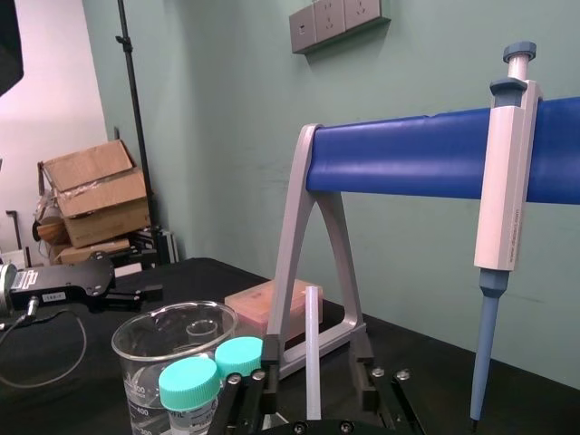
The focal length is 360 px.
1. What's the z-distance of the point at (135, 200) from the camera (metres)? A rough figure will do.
1.77 metres
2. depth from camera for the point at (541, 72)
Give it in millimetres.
533 millimetres
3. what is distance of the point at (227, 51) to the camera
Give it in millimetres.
1146 millimetres
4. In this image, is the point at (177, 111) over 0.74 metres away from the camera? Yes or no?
Yes
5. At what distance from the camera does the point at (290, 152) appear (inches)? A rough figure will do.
40 inches
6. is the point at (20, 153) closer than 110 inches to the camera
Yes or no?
Yes
